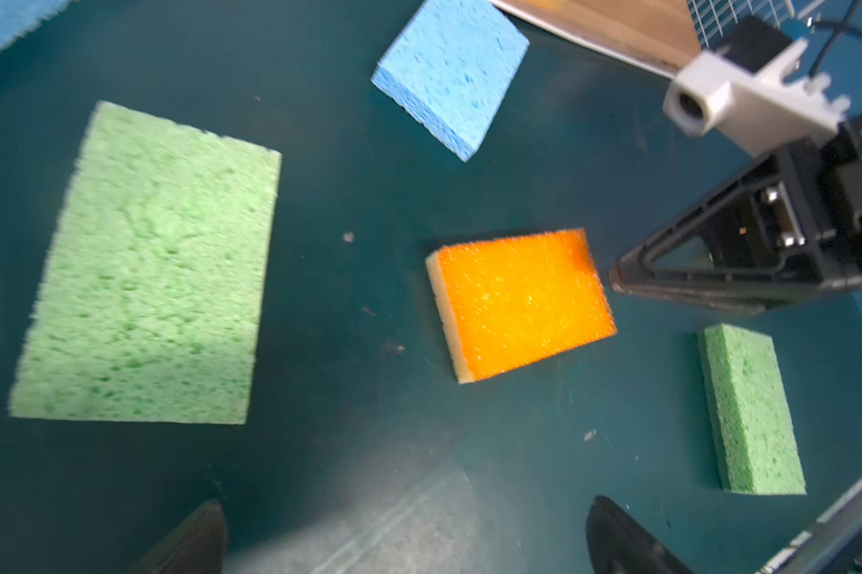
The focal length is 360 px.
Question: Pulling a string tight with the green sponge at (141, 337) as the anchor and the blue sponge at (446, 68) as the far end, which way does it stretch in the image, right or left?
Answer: right

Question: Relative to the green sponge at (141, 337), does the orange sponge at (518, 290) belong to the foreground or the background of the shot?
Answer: the background

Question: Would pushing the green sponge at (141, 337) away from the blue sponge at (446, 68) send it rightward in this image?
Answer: no

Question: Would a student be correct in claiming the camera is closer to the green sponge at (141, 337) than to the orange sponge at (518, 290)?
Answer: yes

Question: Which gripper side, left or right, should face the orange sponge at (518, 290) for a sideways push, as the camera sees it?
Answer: right

